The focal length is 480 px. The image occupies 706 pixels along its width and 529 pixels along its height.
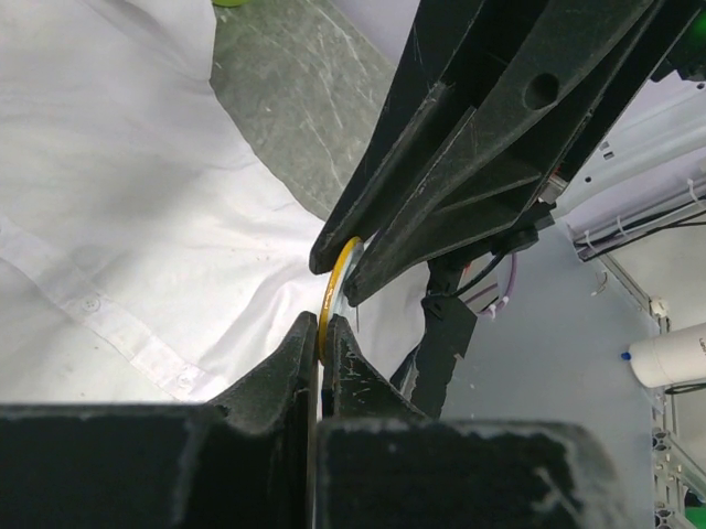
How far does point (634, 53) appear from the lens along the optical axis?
0.15 metres

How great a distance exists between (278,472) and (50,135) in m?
0.38

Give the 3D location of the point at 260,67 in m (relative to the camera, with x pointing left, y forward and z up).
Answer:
(0.104, 0.536, 0.222)

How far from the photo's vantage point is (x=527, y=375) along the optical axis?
1.955 feet

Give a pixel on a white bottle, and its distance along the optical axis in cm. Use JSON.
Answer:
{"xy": [702, 351], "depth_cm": 68.8}

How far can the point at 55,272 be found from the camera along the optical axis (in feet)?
1.06

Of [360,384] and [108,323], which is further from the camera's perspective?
[108,323]

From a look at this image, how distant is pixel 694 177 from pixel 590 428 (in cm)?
38.0

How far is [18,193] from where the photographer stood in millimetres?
325

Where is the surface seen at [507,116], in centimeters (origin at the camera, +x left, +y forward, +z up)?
(-4.2, 12.9, 4.0)

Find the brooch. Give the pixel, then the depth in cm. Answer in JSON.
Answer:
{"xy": [335, 280], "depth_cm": 14.4}

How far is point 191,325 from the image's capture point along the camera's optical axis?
36.8cm

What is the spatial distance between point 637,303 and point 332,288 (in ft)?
2.99

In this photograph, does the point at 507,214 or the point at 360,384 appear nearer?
the point at 360,384

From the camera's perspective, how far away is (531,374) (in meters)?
0.60

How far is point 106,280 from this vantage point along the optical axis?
341 millimetres

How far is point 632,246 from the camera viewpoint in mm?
892

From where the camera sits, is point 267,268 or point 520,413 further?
point 520,413

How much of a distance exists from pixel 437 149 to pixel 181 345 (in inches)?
10.87
